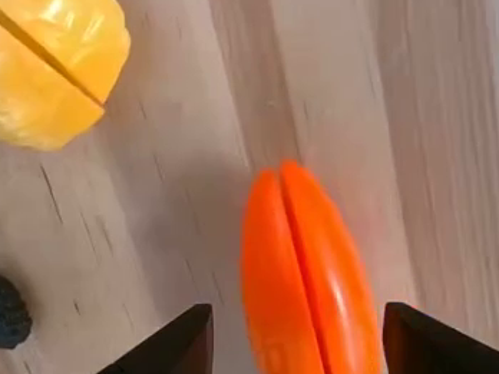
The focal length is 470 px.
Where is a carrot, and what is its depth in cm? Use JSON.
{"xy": [310, 317], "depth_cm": 12.2}
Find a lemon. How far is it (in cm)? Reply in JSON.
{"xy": [7, 55], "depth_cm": 9.5}
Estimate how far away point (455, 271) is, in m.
0.156
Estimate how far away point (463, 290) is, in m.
0.158
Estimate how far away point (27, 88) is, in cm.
9.9
